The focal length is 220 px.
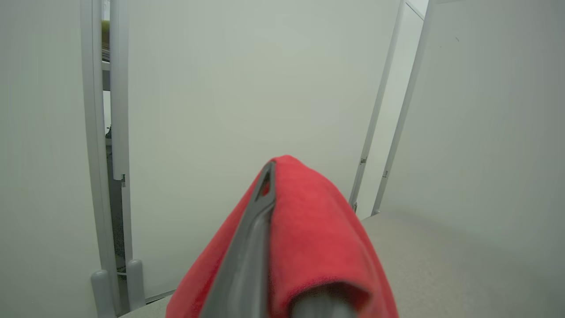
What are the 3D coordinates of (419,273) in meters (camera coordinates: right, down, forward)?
(0.351, 0.294, 0.530)

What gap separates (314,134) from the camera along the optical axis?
0.870m

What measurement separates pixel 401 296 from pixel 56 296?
804 mm

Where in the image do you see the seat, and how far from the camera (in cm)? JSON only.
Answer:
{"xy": [441, 256], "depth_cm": 61.4}

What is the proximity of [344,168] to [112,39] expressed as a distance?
0.983 m

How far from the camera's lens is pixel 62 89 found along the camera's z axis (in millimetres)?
402

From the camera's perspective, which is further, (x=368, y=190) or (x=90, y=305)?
(x=368, y=190)

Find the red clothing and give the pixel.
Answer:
(318,221)

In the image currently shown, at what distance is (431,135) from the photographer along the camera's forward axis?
2.937 ft

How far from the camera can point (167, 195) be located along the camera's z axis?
59.2cm

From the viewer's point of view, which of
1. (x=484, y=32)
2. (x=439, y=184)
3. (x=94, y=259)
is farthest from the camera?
(x=439, y=184)

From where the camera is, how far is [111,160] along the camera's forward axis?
489mm

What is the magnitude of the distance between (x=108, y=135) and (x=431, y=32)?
116.6cm

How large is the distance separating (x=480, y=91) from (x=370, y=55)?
42.9 cm

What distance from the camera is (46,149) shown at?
1.343 feet

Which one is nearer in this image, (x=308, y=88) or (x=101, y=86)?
(x=101, y=86)

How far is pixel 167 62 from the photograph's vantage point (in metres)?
0.495

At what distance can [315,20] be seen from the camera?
69.6 centimetres

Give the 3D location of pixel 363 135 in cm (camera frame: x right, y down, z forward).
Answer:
(41.7, -10.6, 109.2)
